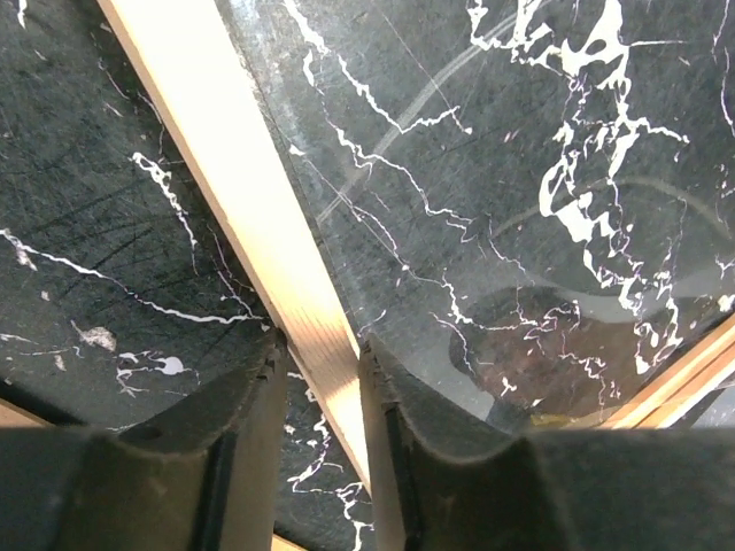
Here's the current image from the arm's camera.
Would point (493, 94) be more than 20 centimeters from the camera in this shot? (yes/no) No
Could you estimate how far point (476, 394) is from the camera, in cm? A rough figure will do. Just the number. 23
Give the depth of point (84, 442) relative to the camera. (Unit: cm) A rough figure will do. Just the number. 3
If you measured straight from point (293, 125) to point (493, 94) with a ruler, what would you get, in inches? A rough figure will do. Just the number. 3
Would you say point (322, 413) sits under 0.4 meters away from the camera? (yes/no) Yes
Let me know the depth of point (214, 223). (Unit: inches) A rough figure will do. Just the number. 5
